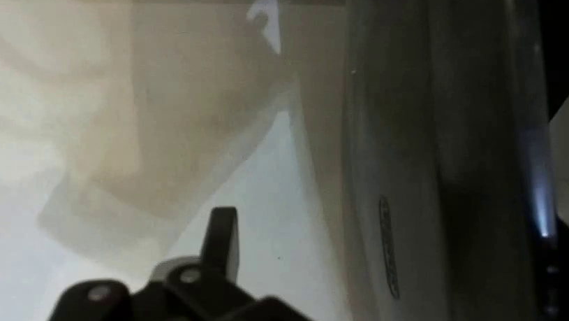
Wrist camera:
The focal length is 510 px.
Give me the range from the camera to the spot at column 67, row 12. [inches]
That's 11.4 in.

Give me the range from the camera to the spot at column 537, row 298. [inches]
That's 4.7 in.

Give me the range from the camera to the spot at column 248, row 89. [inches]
That's 14.1 in.

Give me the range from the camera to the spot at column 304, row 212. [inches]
That's 15.3 in.

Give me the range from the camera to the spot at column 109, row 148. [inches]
That's 11.9 in.

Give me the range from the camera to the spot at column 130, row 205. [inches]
That's 12.2 in.

